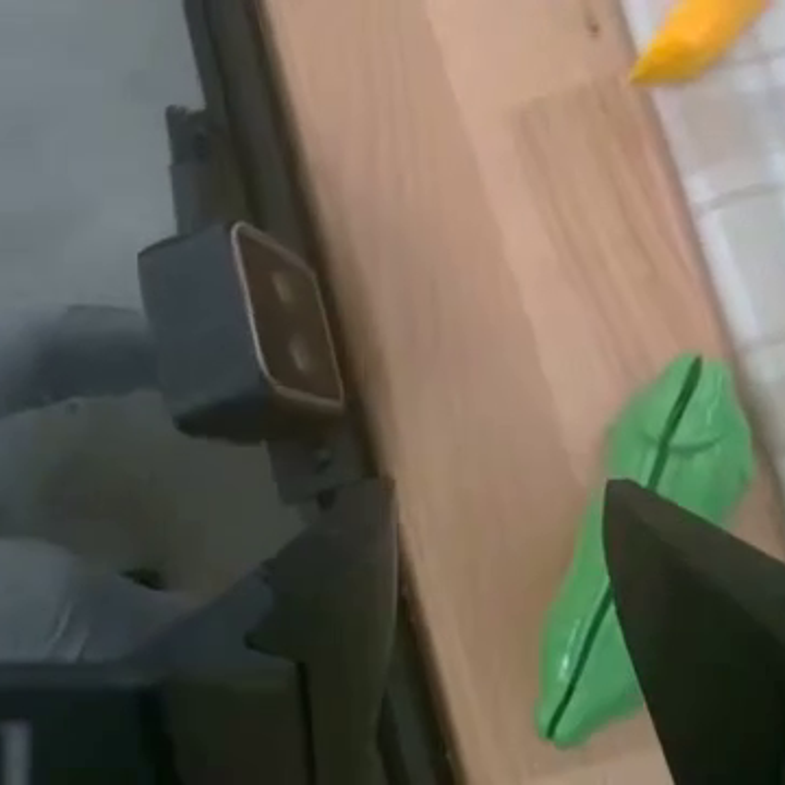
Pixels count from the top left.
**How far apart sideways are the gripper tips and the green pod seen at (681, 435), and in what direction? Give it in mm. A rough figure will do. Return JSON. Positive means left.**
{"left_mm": -42}

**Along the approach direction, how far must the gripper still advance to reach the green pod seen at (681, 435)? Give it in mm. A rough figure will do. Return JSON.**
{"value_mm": 51}

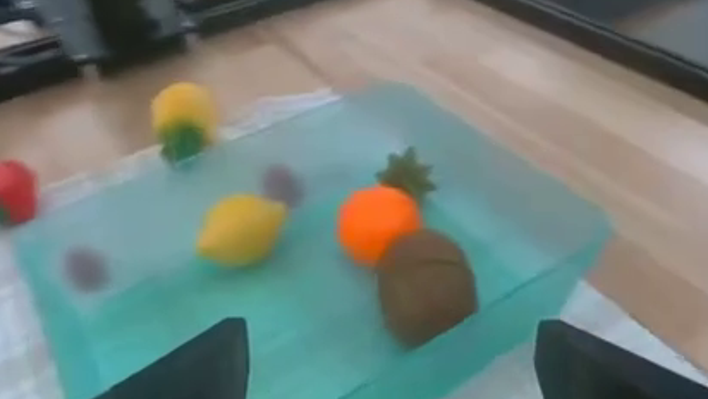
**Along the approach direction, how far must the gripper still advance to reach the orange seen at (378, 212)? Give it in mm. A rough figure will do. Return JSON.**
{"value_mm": 223}

